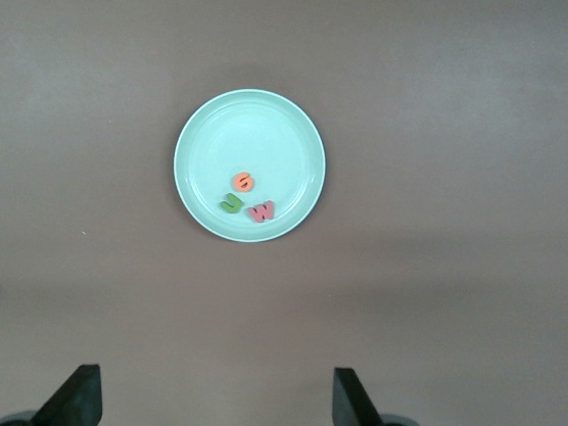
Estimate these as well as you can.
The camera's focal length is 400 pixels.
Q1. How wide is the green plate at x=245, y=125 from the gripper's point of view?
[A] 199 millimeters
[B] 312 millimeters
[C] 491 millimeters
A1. A

